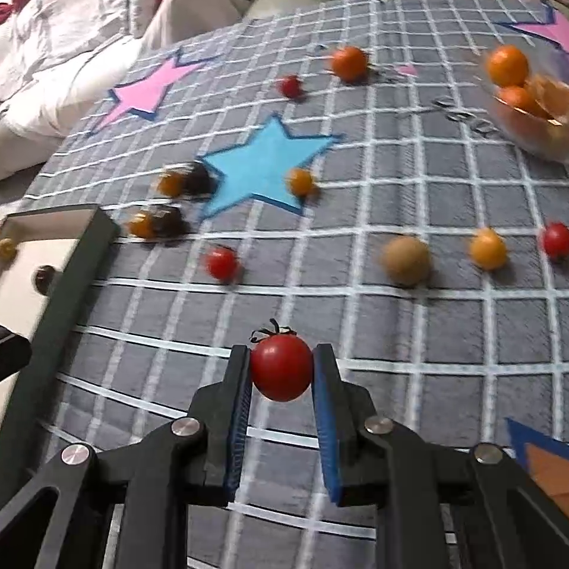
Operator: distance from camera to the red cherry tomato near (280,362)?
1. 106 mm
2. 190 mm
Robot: 1
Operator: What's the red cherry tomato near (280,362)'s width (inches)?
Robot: 0.7 in
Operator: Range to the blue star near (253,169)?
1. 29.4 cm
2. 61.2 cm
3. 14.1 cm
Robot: 1
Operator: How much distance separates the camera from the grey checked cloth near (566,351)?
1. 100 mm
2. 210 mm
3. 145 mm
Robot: 3
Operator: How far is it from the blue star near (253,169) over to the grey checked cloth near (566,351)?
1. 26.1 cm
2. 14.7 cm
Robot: 1
